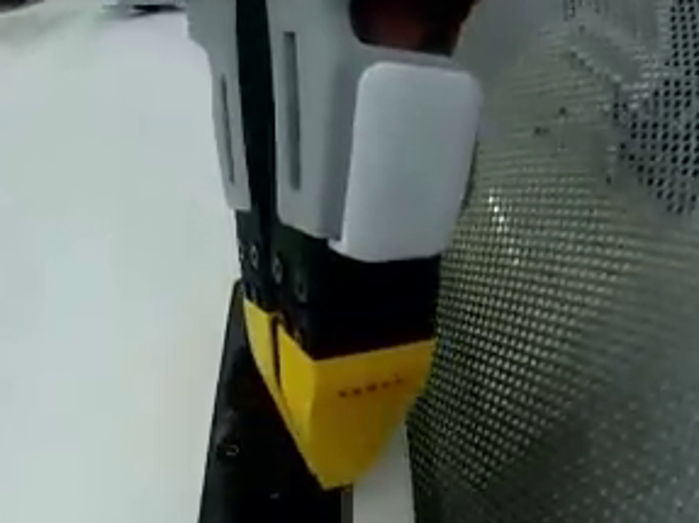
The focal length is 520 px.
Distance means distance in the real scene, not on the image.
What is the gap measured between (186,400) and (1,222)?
0.142 meters

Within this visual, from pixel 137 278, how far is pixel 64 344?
39mm

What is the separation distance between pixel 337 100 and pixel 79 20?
507 millimetres

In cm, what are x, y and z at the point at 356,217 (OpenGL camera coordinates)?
(0.1, 0.7, -7.8)

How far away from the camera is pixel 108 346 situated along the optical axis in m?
0.163

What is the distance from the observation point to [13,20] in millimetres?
464

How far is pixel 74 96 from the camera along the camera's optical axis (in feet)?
0.991

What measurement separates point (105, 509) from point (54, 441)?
0.030 m

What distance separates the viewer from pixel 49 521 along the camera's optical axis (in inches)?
4.57

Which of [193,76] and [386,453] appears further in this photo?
[193,76]

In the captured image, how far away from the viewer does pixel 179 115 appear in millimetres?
281

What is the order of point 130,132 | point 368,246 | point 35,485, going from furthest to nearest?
1. point 130,132
2. point 35,485
3. point 368,246

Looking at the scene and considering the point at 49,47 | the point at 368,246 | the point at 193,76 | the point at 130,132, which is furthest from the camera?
the point at 49,47

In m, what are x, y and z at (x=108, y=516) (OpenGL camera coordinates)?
(-0.068, -0.071, -0.121)

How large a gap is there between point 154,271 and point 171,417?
0.216 ft

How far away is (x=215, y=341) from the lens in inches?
6.69

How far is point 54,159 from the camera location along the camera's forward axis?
246 mm

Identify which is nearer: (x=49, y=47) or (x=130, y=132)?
(x=130, y=132)

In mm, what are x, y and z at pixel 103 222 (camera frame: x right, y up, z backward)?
(-107, 21, -209)

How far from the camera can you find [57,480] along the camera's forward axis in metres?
0.126

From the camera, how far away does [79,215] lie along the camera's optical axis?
0.212 m

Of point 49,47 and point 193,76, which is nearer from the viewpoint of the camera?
point 193,76
